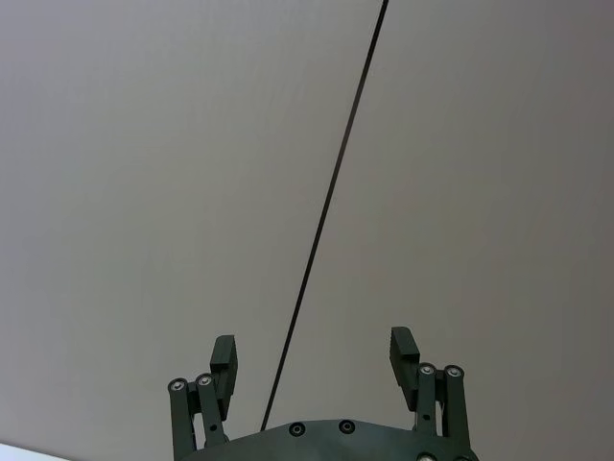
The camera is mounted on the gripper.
Q: How far is the surface at (x=77, y=109) to the surface at (x=76, y=175) (centimetres)?
A: 5.3
Q: Please determine how far apart the surface at (x=62, y=408) and the surface at (x=16, y=175) are. [centimetres]
A: 22.6
Q: Is the surface at (x=77, y=109) nearer to the camera than the surface at (x=62, y=408), or the other way round?
A: surface at (x=77, y=109)
Q: Compute the depth of the surface at (x=425, y=92) in camera coordinates. [centimetres]
A: 28.6
Q: How far is the surface at (x=76, y=175) from me, looking through this camera (centimetres)?
A: 31.7
